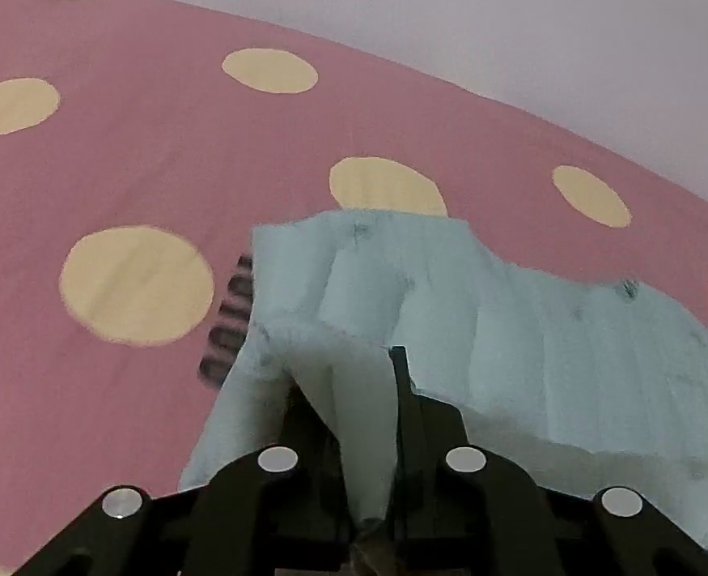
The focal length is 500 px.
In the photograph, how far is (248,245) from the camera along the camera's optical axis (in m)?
0.366

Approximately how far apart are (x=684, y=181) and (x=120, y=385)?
0.771 metres

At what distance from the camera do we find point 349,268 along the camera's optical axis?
33.5cm

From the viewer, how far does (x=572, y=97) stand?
59.7cm

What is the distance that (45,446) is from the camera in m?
0.229

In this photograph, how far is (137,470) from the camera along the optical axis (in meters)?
0.242

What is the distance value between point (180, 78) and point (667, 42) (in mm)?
611

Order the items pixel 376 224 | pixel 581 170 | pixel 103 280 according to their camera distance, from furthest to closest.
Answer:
pixel 581 170 → pixel 376 224 → pixel 103 280

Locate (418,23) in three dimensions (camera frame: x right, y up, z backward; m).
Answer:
(0.083, 0.342, -0.579)

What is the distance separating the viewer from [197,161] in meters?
0.407

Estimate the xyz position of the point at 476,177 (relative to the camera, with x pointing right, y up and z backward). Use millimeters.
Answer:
(127, 114, -495)

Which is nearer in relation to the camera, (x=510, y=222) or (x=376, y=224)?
(x=376, y=224)

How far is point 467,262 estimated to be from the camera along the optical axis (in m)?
0.378

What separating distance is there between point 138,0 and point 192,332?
55.7 cm

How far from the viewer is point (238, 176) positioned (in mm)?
408

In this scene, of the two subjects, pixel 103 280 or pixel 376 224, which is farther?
pixel 376 224

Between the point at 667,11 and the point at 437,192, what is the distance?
1.365 ft

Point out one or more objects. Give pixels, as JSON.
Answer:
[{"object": "pale blue quilted jacket", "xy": [536, 349]}]
